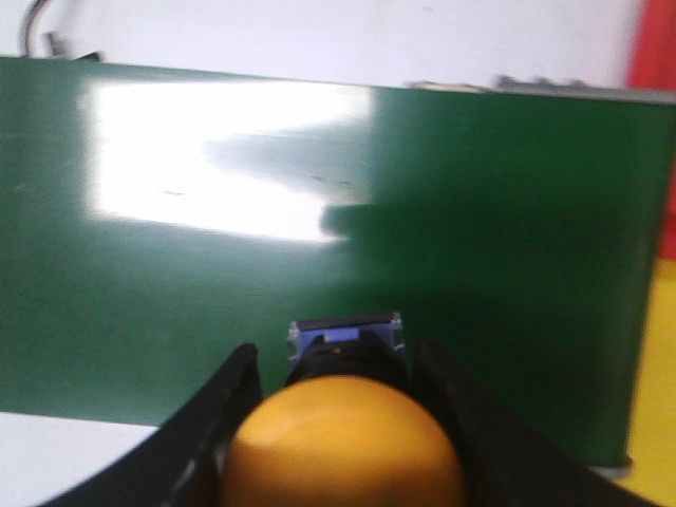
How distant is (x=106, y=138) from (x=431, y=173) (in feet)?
0.438

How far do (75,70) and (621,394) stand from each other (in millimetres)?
256

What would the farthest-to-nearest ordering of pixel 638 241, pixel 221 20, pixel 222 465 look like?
1. pixel 221 20
2. pixel 638 241
3. pixel 222 465

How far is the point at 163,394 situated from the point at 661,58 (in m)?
0.267

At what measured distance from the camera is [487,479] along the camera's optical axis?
0.068m

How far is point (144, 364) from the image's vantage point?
21.9 cm

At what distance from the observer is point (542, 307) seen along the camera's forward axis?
20.9 cm

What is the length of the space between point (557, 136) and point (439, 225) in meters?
0.057

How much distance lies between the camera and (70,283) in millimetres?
219

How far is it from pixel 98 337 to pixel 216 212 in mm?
72

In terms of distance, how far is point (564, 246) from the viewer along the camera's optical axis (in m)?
0.207

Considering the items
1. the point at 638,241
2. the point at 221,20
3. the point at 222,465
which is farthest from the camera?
the point at 221,20

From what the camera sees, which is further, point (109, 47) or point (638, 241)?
point (109, 47)

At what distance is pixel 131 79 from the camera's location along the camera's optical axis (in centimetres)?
21.3

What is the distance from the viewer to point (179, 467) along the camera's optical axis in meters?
0.069

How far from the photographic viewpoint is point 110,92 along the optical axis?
0.702ft

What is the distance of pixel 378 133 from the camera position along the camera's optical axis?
0.209 meters

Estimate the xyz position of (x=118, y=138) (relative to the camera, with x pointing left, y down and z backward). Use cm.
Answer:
(8.8, -4.2, -21.5)

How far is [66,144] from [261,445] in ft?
0.608

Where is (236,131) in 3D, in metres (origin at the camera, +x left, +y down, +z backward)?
(0.040, -0.045, -0.212)

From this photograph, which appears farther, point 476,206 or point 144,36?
point 144,36

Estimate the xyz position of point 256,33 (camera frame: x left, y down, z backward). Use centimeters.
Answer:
(4.2, -11.1, -27.9)

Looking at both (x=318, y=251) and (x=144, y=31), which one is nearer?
(x=318, y=251)
